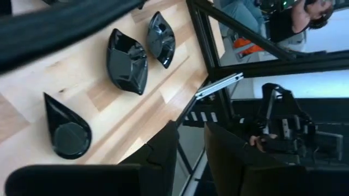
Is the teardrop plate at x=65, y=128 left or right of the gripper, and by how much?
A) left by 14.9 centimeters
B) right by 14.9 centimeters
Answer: A) left by 14.9 centimeters
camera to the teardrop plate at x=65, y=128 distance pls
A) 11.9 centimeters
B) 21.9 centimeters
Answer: B) 21.9 centimeters
